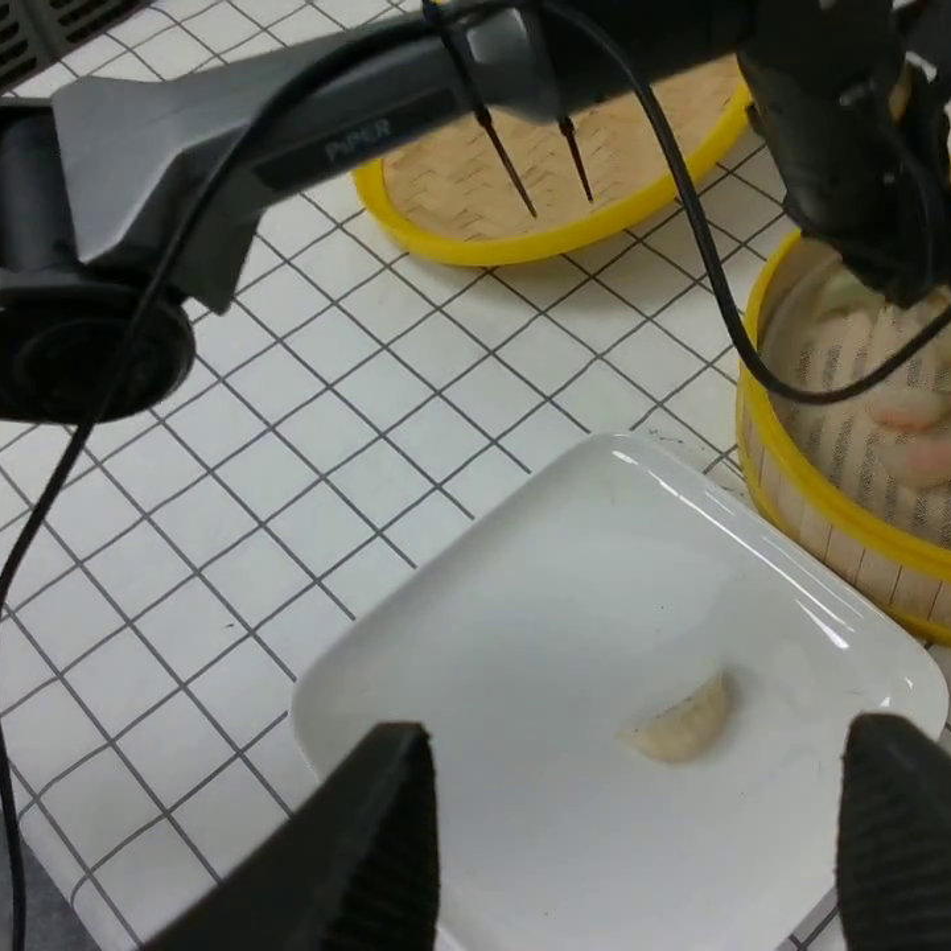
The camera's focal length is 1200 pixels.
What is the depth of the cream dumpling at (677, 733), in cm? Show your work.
Actual size ≈ 5.0 cm
Edge pixels: (645, 754), (734, 697)
Size in pixels = √((734 − 645)² + (754 − 697)²) = 106 px
Distance from the camera = focal length × actual size / size in pixels = 1200 × 5.0 / 106 = 56.6 cm
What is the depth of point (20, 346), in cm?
35.8
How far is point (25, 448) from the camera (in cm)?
67.4
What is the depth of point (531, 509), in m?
0.621
